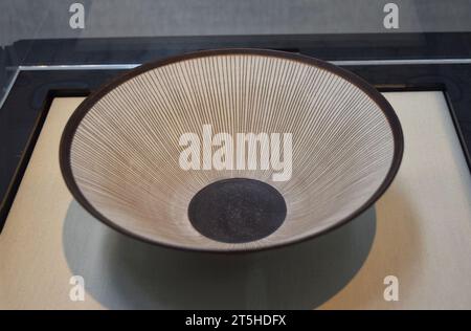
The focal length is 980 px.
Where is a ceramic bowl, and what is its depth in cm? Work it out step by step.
Location: (229, 150)
Edges: (60, 159), (402, 140)
Apparent span = √((402 - 60)² + (159 - 140)²) = 343 px
Real span ≈ 23.9 cm
Distance = focal length · real span / apparent span = 980 · 23.9 / 343 = 68.3 cm
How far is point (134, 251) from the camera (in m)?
0.635
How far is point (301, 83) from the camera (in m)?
0.702
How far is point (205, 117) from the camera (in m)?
0.717
